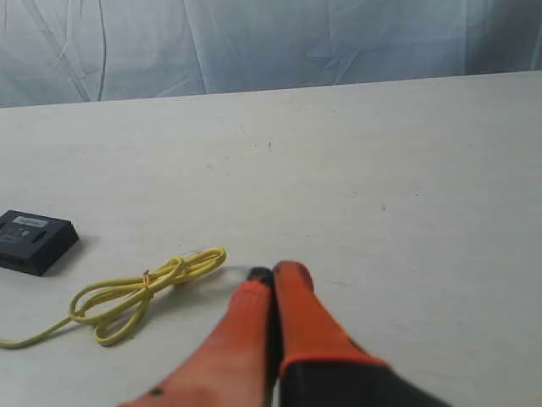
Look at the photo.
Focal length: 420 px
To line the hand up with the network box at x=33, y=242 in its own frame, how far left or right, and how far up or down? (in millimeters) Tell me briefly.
You'd move 217 mm to the left and 111 mm down.
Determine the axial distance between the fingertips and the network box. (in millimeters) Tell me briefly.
Still 247 mm.
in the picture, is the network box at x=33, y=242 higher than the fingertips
Yes.
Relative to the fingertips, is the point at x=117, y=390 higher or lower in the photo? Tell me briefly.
In the photo, the point at x=117, y=390 appears lower than the fingertips.
